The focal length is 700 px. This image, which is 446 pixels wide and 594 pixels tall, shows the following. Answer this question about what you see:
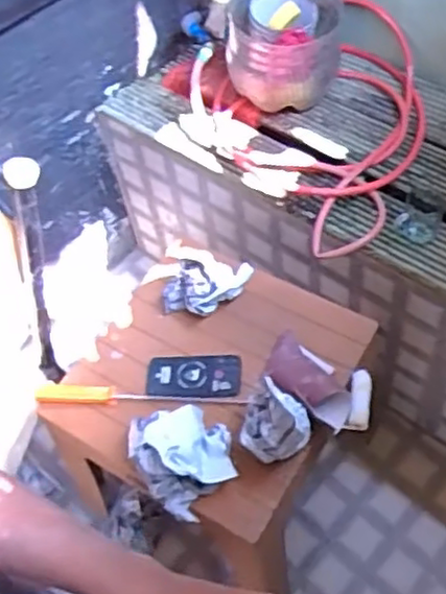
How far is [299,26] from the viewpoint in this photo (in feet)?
4.692

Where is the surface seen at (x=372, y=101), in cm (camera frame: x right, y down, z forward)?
(34.4, -45.0, 155.8)

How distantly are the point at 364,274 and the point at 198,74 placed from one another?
580mm

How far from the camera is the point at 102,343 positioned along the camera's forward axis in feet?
4.442

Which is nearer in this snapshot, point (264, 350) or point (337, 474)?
point (264, 350)

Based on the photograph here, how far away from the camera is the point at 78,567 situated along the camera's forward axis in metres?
0.509

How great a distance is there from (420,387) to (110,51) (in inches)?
40.24

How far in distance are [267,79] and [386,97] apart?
29.8 centimetres

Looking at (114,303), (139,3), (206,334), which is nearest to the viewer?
(206,334)

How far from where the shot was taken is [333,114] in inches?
60.05

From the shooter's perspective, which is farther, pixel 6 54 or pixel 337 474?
pixel 337 474

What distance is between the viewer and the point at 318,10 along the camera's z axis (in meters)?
1.480

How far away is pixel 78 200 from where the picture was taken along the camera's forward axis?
1727 millimetres

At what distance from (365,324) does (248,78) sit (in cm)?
59.5

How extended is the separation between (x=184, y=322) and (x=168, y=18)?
0.749 meters

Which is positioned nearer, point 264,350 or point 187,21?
point 264,350

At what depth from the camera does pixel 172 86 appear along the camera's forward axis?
1673 millimetres

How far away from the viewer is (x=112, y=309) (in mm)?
2059

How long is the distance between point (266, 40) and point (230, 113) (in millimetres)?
191

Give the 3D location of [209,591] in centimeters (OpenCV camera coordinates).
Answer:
(-0.9, 21.6, 53.5)

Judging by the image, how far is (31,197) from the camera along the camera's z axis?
3.174 feet

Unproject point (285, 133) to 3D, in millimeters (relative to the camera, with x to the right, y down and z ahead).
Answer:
(140, -368, 1531)

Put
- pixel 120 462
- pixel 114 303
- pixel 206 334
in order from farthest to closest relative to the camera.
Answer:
pixel 114 303 > pixel 206 334 > pixel 120 462
